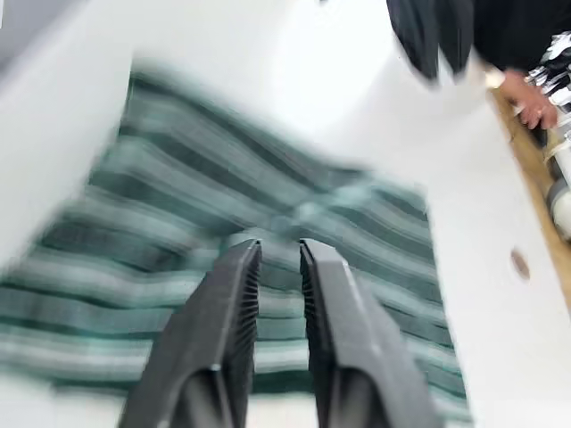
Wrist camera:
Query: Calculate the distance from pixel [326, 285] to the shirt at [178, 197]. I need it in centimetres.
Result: 13.3 cm.
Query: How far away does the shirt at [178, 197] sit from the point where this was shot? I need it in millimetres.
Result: 170 mm.
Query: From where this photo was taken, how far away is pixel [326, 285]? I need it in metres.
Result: 0.066 m.
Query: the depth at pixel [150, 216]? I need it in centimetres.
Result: 15.5 cm.
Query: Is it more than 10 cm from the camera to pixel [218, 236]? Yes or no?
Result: Yes.
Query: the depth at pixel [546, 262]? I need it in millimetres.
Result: 412 mm.
